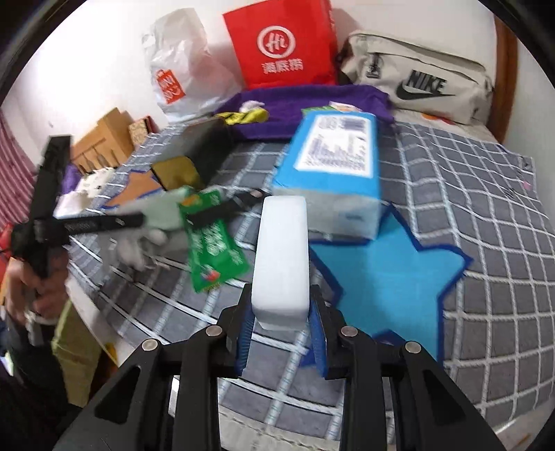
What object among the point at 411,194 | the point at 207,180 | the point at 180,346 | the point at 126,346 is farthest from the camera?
the point at 207,180

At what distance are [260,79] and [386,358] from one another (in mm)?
572

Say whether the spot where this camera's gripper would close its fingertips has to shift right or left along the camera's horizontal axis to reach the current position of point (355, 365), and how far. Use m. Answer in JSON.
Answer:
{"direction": "right", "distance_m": 0.023}

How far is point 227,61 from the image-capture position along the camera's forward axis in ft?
1.396

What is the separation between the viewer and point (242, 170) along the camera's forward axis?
288 millimetres

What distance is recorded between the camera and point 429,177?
205mm

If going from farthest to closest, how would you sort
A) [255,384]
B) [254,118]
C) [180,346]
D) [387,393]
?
[254,118]
[255,384]
[387,393]
[180,346]

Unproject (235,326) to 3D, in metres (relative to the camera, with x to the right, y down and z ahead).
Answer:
(-0.019, 0.037, 0.081)

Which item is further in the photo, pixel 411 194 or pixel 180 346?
pixel 411 194

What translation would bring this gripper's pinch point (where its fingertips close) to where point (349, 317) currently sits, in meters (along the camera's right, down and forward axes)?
(0.050, 0.025, 0.018)

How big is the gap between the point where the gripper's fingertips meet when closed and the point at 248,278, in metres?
0.064

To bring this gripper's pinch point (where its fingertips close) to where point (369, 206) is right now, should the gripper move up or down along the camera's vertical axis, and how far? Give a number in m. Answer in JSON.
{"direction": "up", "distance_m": 0.059}

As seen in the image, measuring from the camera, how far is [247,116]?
1.099 ft

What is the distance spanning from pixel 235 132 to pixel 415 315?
347 millimetres

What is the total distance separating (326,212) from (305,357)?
0.384ft

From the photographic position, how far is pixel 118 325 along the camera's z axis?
0.557 ft

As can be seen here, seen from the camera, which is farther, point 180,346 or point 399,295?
point 399,295

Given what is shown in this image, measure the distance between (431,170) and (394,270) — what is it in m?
0.148

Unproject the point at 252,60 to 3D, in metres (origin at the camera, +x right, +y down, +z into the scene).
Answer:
(-0.071, -0.423, 0.382)

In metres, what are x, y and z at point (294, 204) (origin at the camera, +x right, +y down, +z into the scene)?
(0.008, -0.021, 0.136)

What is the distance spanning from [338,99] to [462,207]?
34.6 cm

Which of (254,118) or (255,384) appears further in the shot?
(254,118)

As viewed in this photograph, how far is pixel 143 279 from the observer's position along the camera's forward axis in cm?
20.7

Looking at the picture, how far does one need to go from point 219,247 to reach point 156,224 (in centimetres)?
10.2

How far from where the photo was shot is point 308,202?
0.174 metres

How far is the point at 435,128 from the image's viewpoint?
0.292 meters

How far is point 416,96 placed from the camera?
1.013 feet
